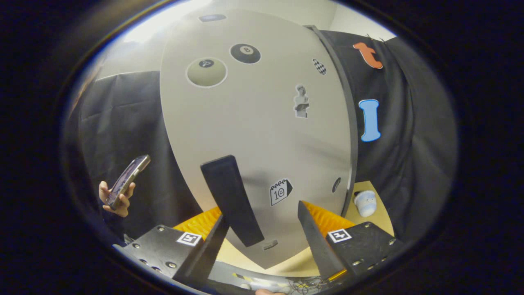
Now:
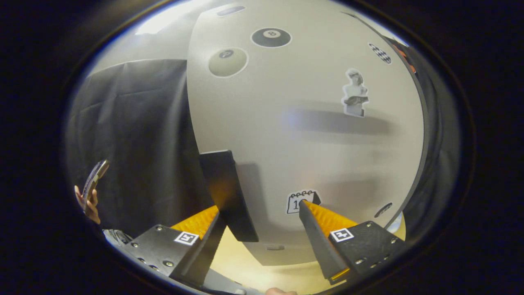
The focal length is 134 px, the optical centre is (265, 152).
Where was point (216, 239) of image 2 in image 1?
on the gripper
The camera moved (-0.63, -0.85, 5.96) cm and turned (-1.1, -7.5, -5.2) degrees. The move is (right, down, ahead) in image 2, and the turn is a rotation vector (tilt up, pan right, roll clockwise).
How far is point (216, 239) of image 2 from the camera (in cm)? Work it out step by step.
Same point in image 1: it moves with the camera, so can't triangulate
Estimated depth ≈ 8.9 cm
